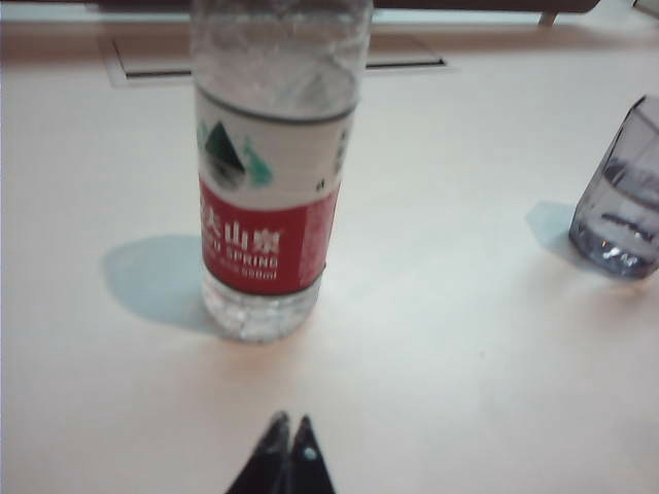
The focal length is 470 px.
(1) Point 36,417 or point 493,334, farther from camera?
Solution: point 493,334
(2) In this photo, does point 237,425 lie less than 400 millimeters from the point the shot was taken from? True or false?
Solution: true
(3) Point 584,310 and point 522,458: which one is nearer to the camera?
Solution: point 522,458
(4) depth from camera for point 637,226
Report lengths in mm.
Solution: 315
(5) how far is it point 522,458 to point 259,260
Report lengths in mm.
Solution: 158
